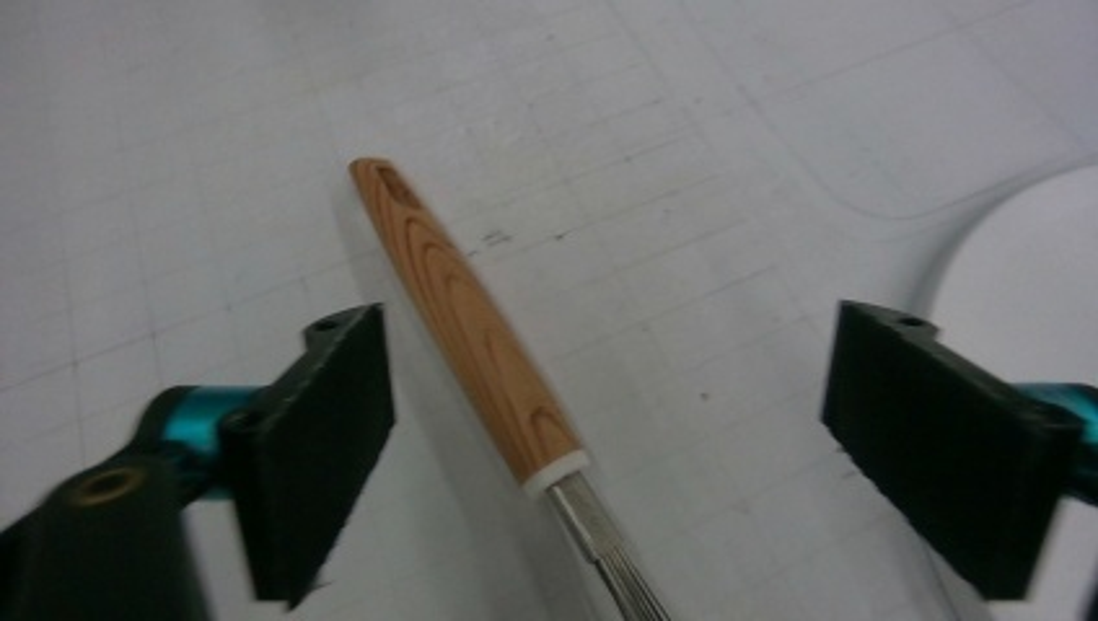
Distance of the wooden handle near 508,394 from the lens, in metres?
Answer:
0.144 metres
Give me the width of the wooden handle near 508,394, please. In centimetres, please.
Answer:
1.9 centimetres
